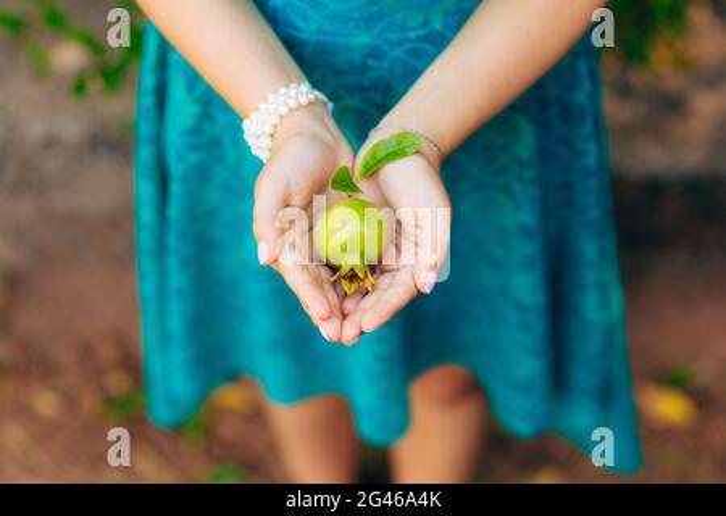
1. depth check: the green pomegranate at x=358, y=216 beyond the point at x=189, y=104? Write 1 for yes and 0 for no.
0
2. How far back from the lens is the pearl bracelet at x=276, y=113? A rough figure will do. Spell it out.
one hundred two centimetres
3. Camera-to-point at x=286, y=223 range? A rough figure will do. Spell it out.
ninety-eight centimetres
